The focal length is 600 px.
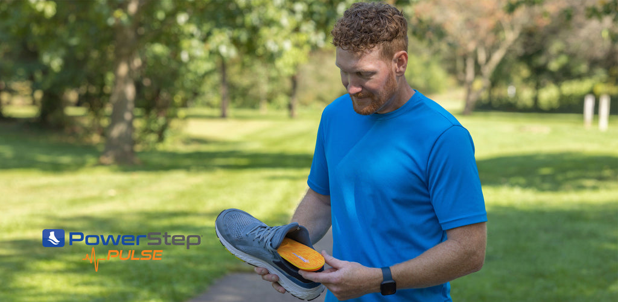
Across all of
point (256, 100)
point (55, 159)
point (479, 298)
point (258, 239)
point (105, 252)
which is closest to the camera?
point (258, 239)

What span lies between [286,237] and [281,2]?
34.1 feet

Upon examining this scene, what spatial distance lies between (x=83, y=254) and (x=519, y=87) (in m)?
43.9

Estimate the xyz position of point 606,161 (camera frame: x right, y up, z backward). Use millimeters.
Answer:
(8053, -277, -16125)

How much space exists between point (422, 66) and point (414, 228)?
210ft

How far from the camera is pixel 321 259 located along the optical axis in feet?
7.18

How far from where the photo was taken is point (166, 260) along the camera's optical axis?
6.98 m

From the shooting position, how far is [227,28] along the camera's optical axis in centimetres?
1252

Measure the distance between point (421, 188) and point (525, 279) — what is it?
16.6 feet

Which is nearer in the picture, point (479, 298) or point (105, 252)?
point (479, 298)

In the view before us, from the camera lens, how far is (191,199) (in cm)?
1114

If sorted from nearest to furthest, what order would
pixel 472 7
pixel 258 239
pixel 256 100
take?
1. pixel 258 239
2. pixel 472 7
3. pixel 256 100

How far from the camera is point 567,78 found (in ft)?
128

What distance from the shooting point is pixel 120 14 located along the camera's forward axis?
1327cm

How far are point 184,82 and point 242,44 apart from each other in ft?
25.5

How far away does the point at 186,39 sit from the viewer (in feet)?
41.2

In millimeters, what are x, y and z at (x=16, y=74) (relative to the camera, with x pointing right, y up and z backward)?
(-12372, 3243, -25234)

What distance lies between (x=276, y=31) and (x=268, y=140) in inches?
656

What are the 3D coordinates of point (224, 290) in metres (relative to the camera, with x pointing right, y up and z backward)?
(-0.84, -1.40, -5.95)

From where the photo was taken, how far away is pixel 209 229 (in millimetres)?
8648

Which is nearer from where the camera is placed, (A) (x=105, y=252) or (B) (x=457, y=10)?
(A) (x=105, y=252)

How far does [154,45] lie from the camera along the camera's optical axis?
18.1 meters

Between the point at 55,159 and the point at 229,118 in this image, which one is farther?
the point at 229,118
